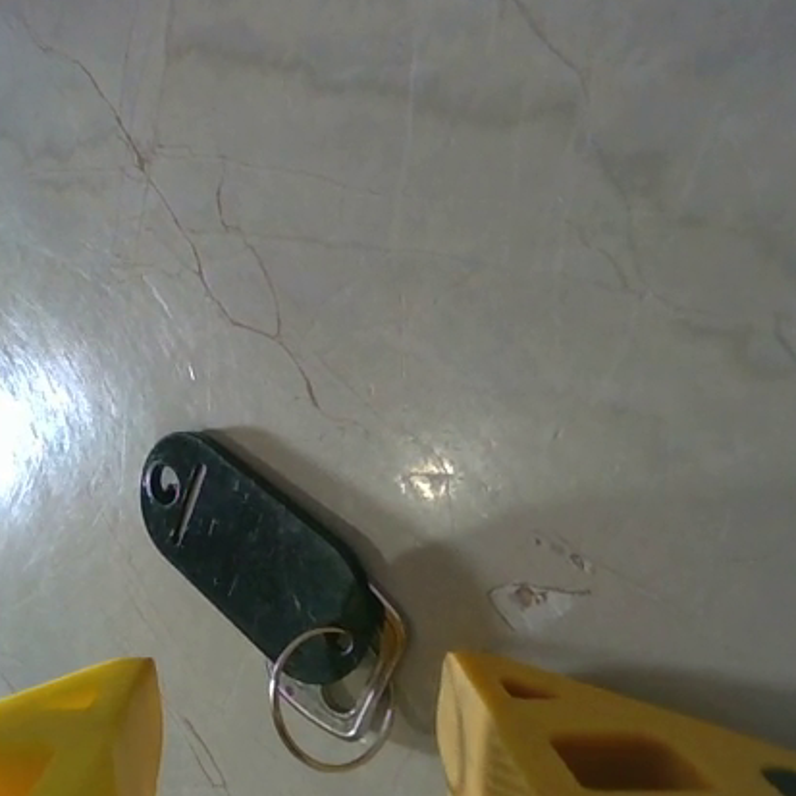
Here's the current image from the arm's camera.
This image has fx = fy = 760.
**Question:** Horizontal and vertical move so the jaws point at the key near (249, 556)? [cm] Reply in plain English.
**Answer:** Pointing the fingers straight at the key near (249, 556) calls for a shift of 0.7 centimetres left and 0.5 centimetres up.

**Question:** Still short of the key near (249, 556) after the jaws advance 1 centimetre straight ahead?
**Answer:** yep

